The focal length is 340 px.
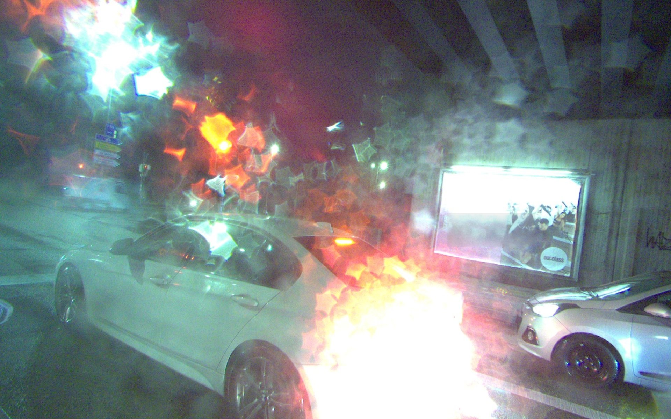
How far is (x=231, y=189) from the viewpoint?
12.5 meters

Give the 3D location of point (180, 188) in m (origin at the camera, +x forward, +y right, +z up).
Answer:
(49.59, -22.54, 4.21)

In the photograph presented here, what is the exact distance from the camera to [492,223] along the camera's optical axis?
1007cm

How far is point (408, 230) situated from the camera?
13576 millimetres

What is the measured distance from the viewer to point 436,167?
1104 cm

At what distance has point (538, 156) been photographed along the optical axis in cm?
967

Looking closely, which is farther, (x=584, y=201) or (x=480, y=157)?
(x=480, y=157)

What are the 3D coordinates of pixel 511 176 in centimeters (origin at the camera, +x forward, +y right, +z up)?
(990, 500, 118)

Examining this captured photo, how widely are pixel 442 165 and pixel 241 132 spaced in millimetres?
57490

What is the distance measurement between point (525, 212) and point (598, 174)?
190 cm

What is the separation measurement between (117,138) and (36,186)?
24.2 metres

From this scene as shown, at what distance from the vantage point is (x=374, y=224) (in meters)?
15.0

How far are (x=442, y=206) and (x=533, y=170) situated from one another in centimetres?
261

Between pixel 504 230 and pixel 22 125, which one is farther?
pixel 22 125

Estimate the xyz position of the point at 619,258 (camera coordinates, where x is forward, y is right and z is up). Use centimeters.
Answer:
(876, 717, -97)

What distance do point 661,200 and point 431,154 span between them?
577 centimetres

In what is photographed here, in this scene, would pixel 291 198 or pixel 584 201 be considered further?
pixel 291 198

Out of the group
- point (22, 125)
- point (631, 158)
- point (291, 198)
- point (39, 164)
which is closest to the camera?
point (631, 158)

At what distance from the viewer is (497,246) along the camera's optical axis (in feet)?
32.8

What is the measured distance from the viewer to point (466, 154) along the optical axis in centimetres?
1060

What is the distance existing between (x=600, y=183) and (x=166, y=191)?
5014 cm

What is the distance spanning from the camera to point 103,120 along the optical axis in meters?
24.2

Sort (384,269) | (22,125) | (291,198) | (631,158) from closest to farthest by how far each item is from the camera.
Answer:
(384,269) → (631,158) → (22,125) → (291,198)
